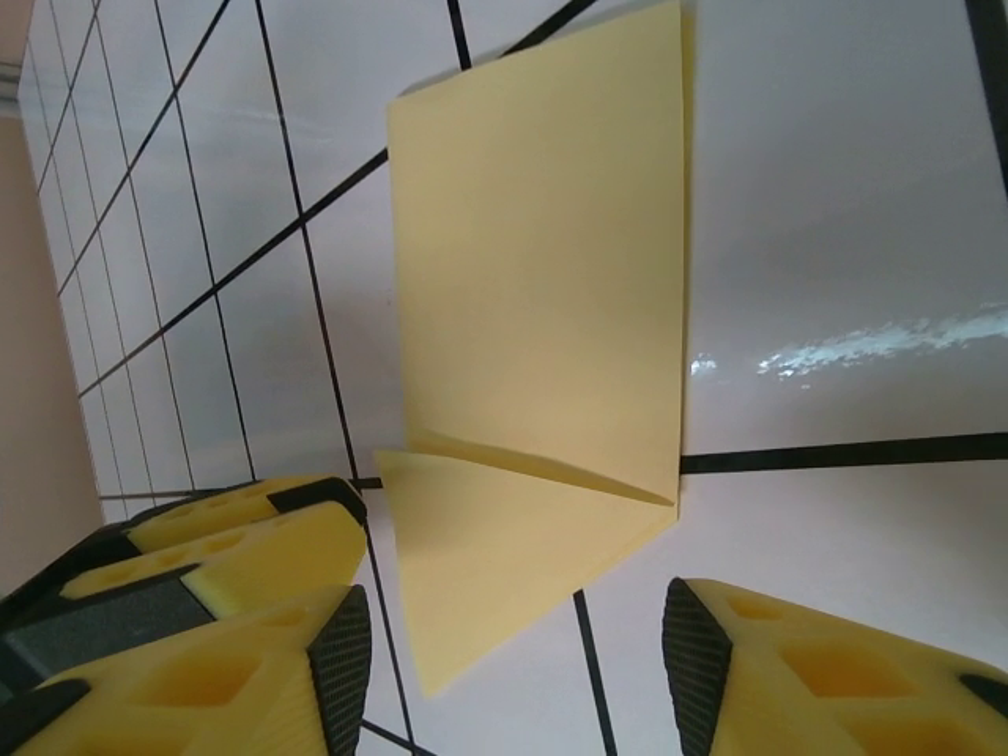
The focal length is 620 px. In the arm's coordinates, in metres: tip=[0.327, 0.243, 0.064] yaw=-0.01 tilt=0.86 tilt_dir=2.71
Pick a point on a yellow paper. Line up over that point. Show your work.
Yellow paper: pixel (495, 544)
Where the gripper would land: (701, 522)
Offset right in the picture ≈ -0.063 m
Offset up in the picture ≈ -0.023 m
Picture right, in the arm's axes = (cos(yaw), sin(yaw)) = (cos(-0.01), sin(-0.01)) = (1.000, -0.010)
Picture up, in the arm's axes = (-sin(yaw), cos(yaw)) = (0.010, 1.000)
Move = offset right * picture right + offset up * picture up = -0.063 * (1.000, -0.010) + (-0.023) * (0.010, 1.000) = (-0.063, -0.022) m
Goal = tip + move = (0.327, 0.243) + (-0.063, -0.022) = (0.264, 0.221) m
Length of the move = sqrt((-0.063)^2 + (-0.022)^2) = 0.067 m
Lined up before moving (within 0.02 m)? 0.067 >= 0.02, so no
